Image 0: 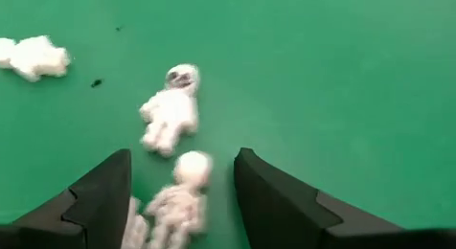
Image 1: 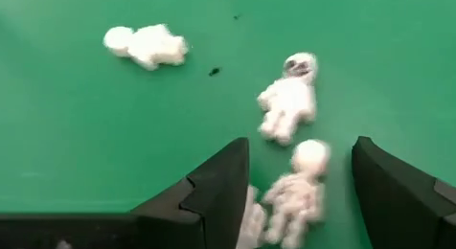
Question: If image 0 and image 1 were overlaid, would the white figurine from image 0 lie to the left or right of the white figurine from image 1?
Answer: left

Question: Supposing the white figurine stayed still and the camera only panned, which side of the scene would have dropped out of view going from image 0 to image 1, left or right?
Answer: right

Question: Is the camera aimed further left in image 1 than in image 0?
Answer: yes

